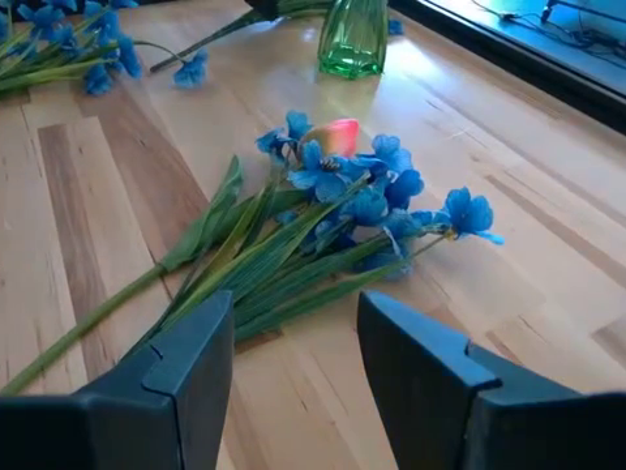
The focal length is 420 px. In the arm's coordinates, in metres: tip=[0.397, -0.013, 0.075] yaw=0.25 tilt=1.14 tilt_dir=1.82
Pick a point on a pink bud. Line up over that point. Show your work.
Pink bud: at (330, 133)
Going straight down, the gripper lands at: (288, 432)
Error right in the image ≈ 0.031 m
Error up in the image ≈ 0.165 m
Image right, in the arm's axes = (cos(yaw), sin(yaw)) = (cos(0.25), sin(0.25)) = (0.969, 0.247)
Image up, in the arm's axes = (-sin(yaw), cos(yaw)) = (-0.247, 0.969)
Move = error right * image right + error up * image up = 0.031 * (0.969, 0.247) + 0.165 * (-0.247, 0.969) = (-0.011, 0.168) m
Goal = tip + move = (0.397, -0.013) + (-0.011, 0.168) = (0.386, 0.155) m
Length of the move = sqrt((-0.011)^2 + 0.168^2) = 0.168 m
Lined up before moving (within 0.02 m)? 0.168 >= 0.02, so no
